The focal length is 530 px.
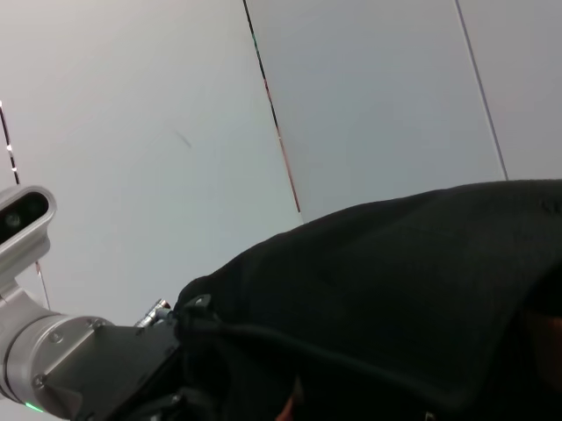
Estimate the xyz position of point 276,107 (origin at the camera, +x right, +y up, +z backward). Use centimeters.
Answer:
(-1.7, 16.6, -84.3)

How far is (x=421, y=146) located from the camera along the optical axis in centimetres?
61.5

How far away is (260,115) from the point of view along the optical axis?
84.8cm

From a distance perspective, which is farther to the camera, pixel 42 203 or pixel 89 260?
pixel 89 260

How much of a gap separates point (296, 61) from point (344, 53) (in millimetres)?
106

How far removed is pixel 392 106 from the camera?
2.093 ft

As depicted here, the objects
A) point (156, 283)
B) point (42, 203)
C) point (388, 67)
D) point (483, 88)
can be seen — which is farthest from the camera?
point (156, 283)

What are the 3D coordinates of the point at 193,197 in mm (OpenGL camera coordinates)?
(-138, 21, -785)

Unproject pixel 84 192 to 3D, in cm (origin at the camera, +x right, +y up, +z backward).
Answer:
(-27.2, 2.6, -71.9)

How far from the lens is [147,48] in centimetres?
78.3

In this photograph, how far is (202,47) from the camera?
82.0 centimetres

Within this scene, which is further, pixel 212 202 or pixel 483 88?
pixel 212 202

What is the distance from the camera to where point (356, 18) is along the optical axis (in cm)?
65.8

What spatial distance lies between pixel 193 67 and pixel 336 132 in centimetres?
25.0

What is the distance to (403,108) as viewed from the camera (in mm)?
626

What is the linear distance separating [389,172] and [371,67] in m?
0.130

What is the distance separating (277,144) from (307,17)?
0.204 m

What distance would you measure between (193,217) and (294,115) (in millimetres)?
217

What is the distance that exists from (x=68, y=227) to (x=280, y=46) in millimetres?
398

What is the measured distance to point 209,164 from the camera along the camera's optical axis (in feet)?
2.631

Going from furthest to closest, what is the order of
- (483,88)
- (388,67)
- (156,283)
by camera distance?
(156,283), (388,67), (483,88)

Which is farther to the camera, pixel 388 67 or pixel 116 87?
pixel 116 87

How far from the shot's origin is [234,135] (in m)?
0.825
